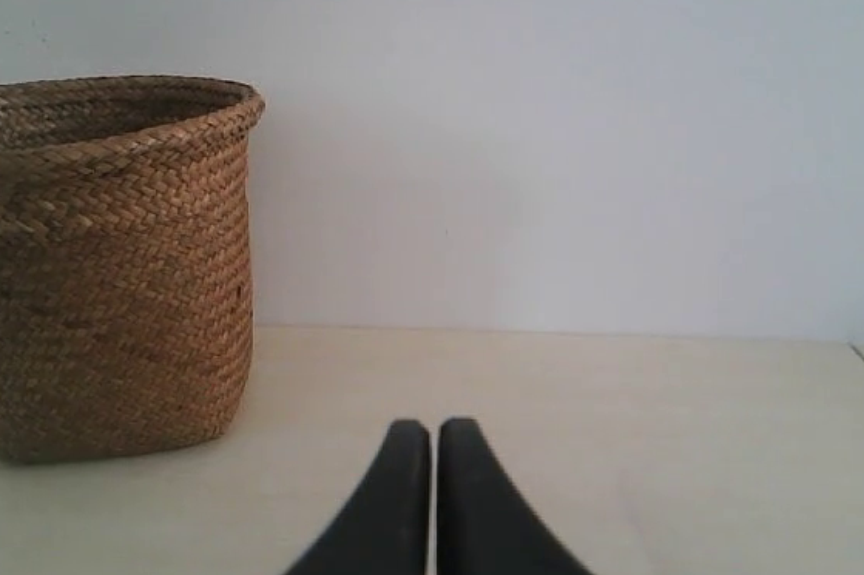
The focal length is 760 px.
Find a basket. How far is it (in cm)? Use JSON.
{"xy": [107, 301], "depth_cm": 47.0}
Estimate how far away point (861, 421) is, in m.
0.59
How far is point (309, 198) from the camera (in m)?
0.67
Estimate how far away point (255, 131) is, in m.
0.65
